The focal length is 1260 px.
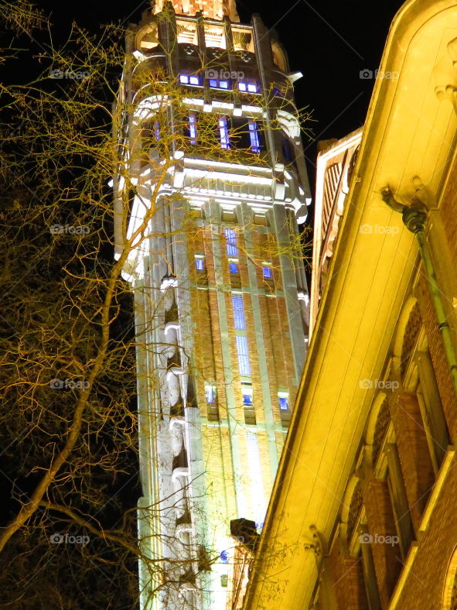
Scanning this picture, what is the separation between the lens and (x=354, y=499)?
19.5 metres

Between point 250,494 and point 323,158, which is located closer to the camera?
point 323,158

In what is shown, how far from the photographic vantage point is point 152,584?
14.3m

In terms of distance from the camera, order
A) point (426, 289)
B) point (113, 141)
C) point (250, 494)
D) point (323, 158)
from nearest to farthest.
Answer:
1. point (113, 141)
2. point (426, 289)
3. point (323, 158)
4. point (250, 494)

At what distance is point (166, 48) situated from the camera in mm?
71497

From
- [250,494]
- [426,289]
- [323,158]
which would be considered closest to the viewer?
[426,289]

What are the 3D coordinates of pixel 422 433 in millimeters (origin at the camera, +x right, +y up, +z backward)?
(2609, -1731, -16938)

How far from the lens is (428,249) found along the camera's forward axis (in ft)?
52.5

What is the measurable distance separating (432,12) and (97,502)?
682 cm

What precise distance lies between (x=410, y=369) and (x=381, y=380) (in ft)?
3.45

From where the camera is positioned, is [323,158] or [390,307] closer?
[390,307]

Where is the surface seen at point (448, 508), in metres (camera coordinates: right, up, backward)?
(2.62, -2.42, -14.99)

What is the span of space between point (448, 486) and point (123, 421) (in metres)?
4.18

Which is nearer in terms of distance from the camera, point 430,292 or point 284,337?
point 430,292

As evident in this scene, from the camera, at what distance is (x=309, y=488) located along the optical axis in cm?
1984

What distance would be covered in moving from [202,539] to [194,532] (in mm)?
969

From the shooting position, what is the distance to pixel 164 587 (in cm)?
1295

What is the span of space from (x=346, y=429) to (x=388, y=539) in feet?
7.58

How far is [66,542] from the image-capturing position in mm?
13637

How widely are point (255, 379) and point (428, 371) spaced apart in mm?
55548

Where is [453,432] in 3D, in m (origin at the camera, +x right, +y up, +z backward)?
(2.71, -1.53, -15.18)

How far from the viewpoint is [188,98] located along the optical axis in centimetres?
1634

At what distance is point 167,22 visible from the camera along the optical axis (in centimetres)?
7468
